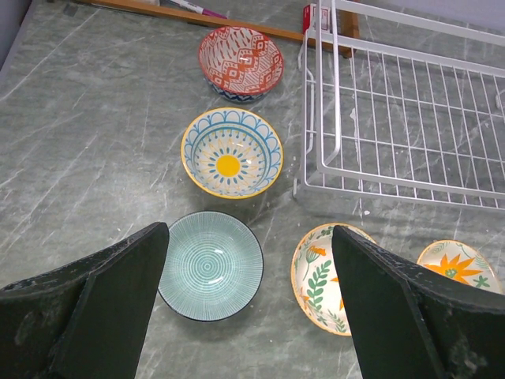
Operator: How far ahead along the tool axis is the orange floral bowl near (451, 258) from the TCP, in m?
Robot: About 0.115m
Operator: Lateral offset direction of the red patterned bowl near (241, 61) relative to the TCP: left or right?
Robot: Left
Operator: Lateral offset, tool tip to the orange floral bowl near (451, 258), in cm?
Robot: 26.2cm right
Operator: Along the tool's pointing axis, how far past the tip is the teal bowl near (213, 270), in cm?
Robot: About 7.9cm
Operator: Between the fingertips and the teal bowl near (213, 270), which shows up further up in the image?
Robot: The fingertips
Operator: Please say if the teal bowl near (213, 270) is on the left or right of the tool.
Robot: Left
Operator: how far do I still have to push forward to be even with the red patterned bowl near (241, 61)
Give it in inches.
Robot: About 14.6in
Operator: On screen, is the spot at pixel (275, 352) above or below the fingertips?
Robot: Below
